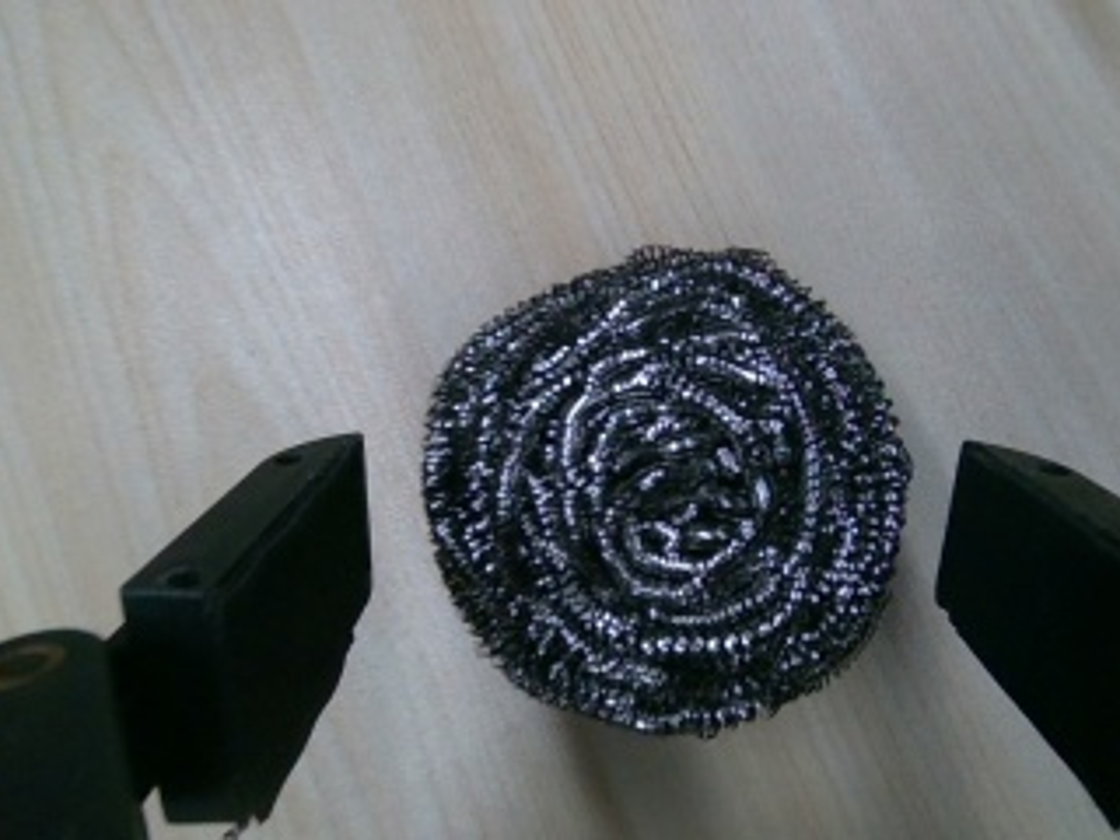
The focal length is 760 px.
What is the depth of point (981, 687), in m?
0.115
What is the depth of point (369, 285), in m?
0.128
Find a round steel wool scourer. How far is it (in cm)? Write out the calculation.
Pixel: (666, 470)
Edges: (453, 591), (887, 402)
Size in pixels = √((887 − 453)² + (591 − 402)²) = 473 px
Actual size ≈ 5.5 cm
Distance = focal length × actual size ÷ size in pixels = 760 × 5.5 ÷ 473 = 8.8 cm
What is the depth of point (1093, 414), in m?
0.115
